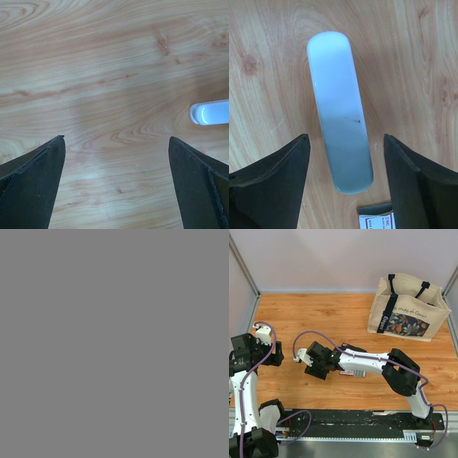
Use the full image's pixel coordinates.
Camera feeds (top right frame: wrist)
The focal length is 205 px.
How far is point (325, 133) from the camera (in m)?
0.126
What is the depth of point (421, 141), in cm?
19.4
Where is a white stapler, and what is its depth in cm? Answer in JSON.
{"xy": [337, 96], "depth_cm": 12.2}
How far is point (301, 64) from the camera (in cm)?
16.1
